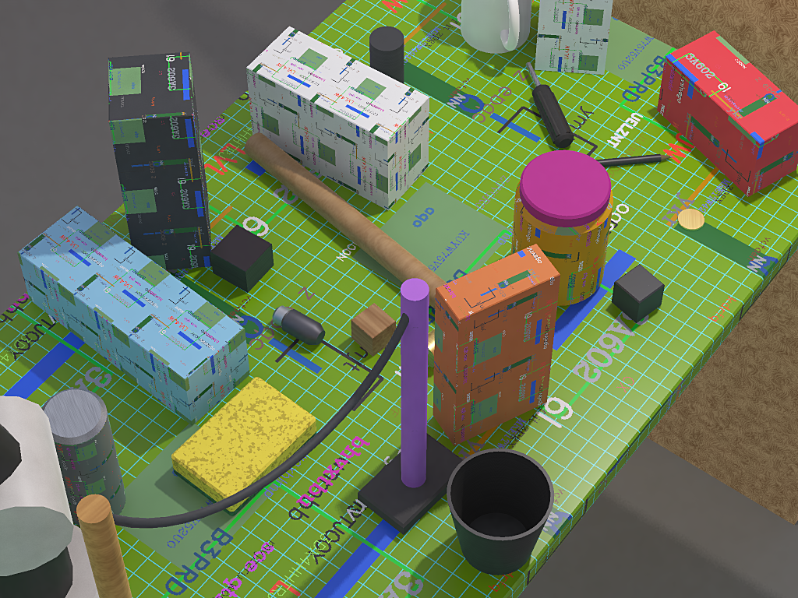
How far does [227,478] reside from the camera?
157.2cm

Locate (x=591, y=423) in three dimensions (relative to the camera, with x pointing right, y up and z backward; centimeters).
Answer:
(16.5, -10.7, -163.6)

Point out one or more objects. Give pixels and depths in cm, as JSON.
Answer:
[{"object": "cylinder", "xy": [387, 52], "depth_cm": 181.4}, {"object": "box", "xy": [340, 117], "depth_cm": 172.2}]

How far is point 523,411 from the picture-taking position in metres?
1.639

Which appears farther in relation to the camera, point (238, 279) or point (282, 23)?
point (282, 23)

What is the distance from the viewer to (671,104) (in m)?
1.828

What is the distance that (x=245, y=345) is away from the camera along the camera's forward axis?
1631 millimetres

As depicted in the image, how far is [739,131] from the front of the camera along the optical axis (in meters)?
1.749

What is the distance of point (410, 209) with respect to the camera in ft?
5.844

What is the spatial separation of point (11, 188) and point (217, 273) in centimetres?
128.9

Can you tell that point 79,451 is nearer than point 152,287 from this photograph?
Yes

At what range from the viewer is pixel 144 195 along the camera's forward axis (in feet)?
5.423

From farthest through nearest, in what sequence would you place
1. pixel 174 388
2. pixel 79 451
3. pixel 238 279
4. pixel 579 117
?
1. pixel 579 117
2. pixel 238 279
3. pixel 174 388
4. pixel 79 451

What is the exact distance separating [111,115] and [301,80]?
0.231m

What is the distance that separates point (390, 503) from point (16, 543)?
0.335 meters

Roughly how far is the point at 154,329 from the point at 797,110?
624mm

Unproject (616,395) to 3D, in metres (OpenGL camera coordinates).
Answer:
(0.189, -0.084, -1.653)

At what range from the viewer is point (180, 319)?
5.308 feet
